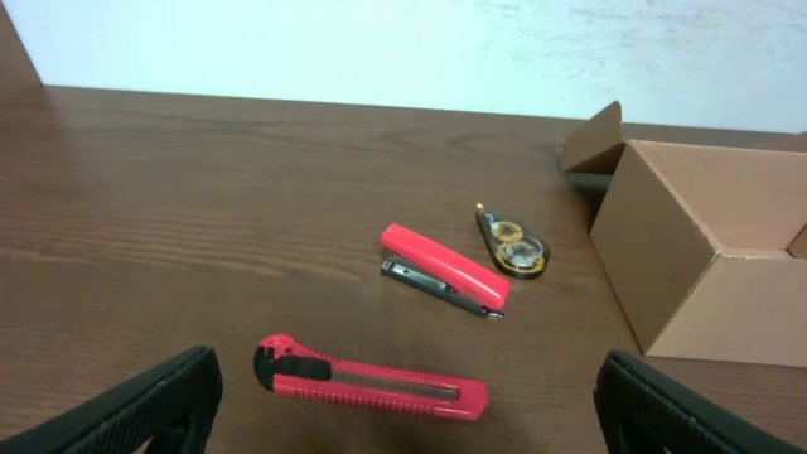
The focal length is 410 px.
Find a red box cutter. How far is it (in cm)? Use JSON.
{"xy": [298, 372], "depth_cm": 24.6}
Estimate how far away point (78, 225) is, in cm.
35.9
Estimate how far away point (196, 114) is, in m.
0.545
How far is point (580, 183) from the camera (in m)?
0.459
